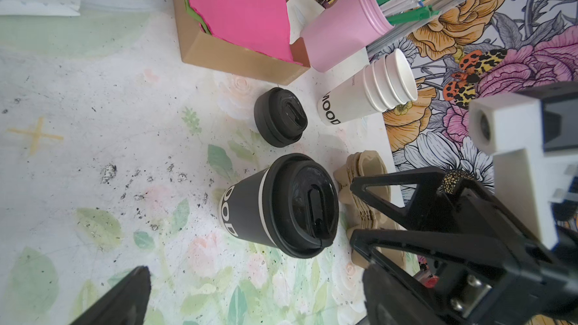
What's the planar correction from the current tool axis to the cardboard box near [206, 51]?
Answer:
2.6 inches to the left and 2.9 inches up
The round black lid near [279, 113]: how far in front of the fingers, along the direction the hand points?
Answer:
9.9 inches
Robot, how far forward along the tool axis is the cardboard box from your fingertips?
Answer:
9.4 inches
What is the distance between the camera and the cup near [279, 208]?
Answer:
6.9 inches
Does the end effector need a leftward or rightward shift to align with the round black lid near [279, 113]?
Answer:
right
Tell me whether the cup near [279, 208] sits left of the fingers. Answer yes or no.
Answer:
no
